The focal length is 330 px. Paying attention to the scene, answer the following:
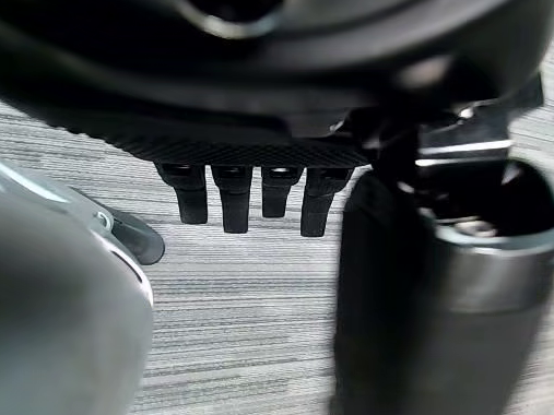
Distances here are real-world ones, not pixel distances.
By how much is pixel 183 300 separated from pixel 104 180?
0.775ft

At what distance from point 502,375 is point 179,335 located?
57.1 cm

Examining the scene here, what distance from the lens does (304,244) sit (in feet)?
2.061

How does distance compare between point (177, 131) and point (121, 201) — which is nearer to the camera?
point (177, 131)

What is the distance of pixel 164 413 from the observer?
56.4 centimetres

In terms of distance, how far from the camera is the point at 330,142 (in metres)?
0.077

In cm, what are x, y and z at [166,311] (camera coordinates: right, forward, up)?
(-19.0, 55.9, -18.0)

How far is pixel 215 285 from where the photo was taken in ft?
1.912

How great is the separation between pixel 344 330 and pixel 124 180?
0.525m

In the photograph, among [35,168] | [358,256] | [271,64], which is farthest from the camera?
[35,168]

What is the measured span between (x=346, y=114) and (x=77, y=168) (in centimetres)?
55.8

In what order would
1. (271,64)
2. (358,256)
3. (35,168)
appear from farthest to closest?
(35,168) → (358,256) → (271,64)

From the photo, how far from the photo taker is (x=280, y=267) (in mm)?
617

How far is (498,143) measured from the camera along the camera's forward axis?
2.64 inches

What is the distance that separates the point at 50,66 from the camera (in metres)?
0.054

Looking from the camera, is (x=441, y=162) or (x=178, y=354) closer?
(x=441, y=162)

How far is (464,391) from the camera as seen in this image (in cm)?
7.6

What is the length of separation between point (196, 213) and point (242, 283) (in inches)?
18.31

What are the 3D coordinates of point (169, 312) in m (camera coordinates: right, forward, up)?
(-0.185, 0.561, -0.182)

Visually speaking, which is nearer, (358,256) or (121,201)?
(358,256)

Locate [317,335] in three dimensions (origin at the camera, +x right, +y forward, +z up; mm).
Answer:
(80, 647, -255)

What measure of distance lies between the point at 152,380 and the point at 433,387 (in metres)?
0.601

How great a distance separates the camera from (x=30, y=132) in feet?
1.638
